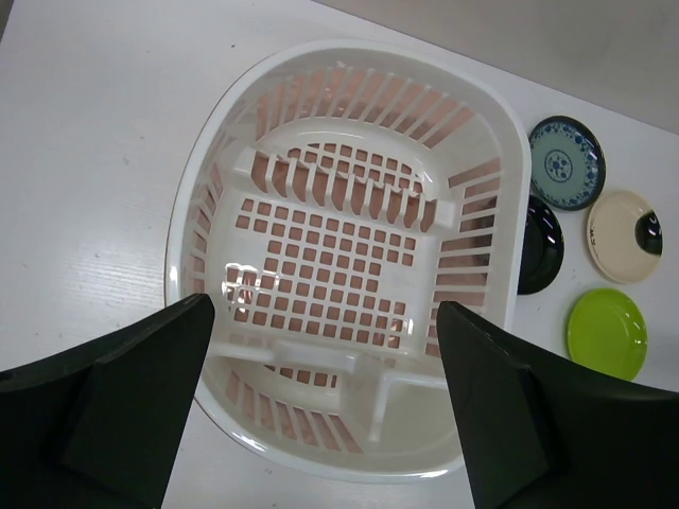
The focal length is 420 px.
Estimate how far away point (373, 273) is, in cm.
54.2
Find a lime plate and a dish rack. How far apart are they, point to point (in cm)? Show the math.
Lime plate: at (607, 338), depth ≈ 63.6 cm
Dish rack: at (352, 196), depth ≈ 53.7 cm
Difference across the image ≈ 44.5 cm
Depth difference = 63.6 - 53.7 = 9.9 cm
Total distance = sqrt(difference across the image^2 + depth difference^2) = sqrt(44.5^2 + 9.9^2) = 45.6 cm
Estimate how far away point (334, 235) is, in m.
0.53
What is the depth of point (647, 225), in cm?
67.9
